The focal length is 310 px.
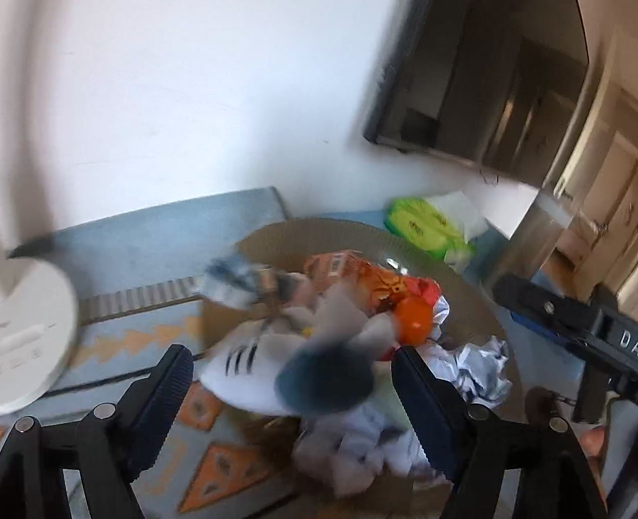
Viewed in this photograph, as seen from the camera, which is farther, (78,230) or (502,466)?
(78,230)

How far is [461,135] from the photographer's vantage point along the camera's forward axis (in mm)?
358

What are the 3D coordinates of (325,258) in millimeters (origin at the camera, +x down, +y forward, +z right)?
(-1, 286, 6)

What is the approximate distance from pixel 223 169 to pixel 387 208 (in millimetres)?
338

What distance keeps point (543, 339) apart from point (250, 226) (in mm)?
510

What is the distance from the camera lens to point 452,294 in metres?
0.299

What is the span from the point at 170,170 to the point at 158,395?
26.9 cm

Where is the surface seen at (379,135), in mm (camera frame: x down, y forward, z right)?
(-119, 276, 60)

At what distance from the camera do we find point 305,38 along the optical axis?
0.863 ft

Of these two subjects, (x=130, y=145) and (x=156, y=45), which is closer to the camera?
(x=156, y=45)

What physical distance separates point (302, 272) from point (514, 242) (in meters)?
0.350

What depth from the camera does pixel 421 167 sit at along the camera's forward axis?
1.771ft

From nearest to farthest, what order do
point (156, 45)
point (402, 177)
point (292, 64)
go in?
point (156, 45)
point (292, 64)
point (402, 177)

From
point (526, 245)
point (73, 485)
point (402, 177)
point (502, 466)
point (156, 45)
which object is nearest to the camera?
point (502, 466)

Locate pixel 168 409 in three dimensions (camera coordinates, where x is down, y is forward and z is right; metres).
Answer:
(0.047, 0.079, -0.046)

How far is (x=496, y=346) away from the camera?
224 millimetres

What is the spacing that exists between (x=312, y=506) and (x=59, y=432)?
17.8cm

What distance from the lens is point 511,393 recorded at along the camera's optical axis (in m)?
0.205

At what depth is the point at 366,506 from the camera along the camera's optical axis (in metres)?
0.126

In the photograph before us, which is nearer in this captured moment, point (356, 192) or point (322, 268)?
point (322, 268)

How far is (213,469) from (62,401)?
0.120m

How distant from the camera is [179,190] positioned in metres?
0.304

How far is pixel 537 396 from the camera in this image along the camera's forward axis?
12.00 inches
